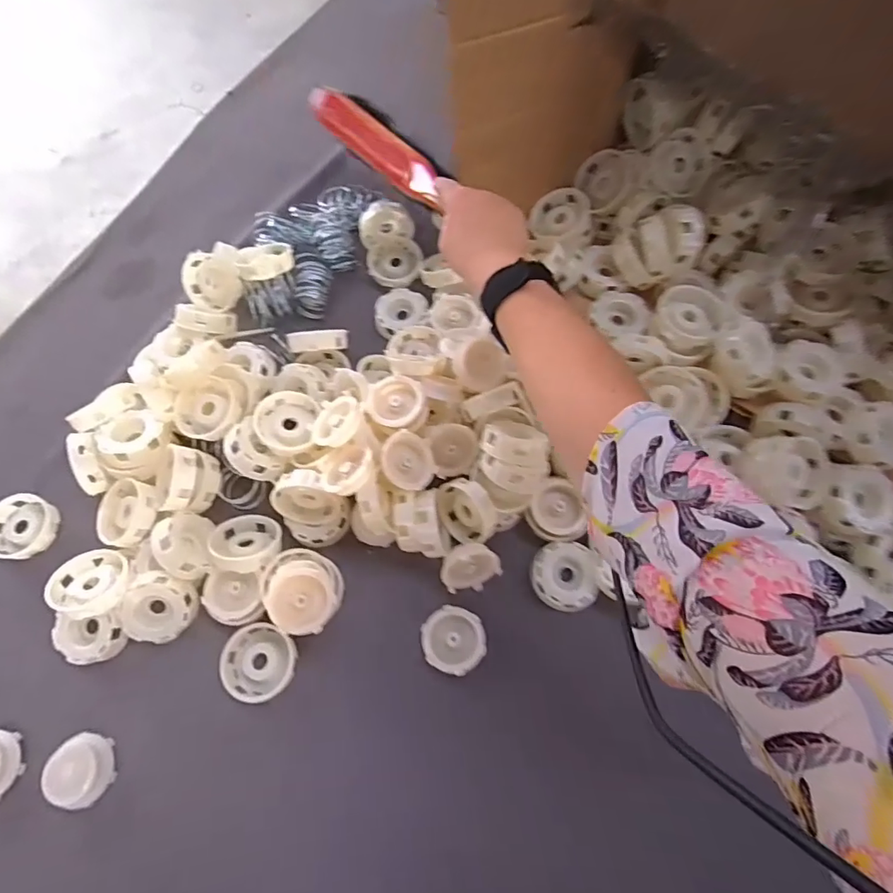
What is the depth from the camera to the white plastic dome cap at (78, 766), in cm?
40.8
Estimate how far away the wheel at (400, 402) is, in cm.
47.3
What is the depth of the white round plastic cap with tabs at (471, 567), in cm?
45.6
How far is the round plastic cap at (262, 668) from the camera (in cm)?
44.2
